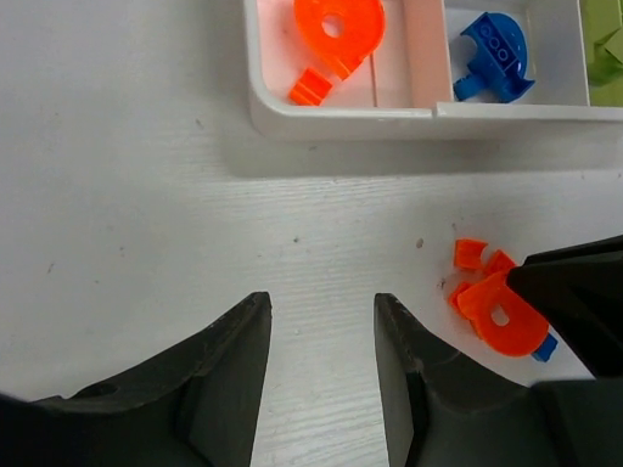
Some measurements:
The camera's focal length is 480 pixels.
(1) Given the gripper's current pointing direction, how far ahead of the fingertips is the white divided plastic tray at 344,117? No need to be exact. Use a full sentence.
Solution: The forward offset of the white divided plastic tray at 344,117 from the gripper's fingertips along the approach axis is 79 millimetres.
(2) How far is the white divided plastic tray at 344,117 displaced sideways from the gripper fingers? No need to be exact. Use a full sentence.
Solution: The arm's lateral step to align the jaws with the white divided plastic tray at 344,117 is 5 millimetres to the right.
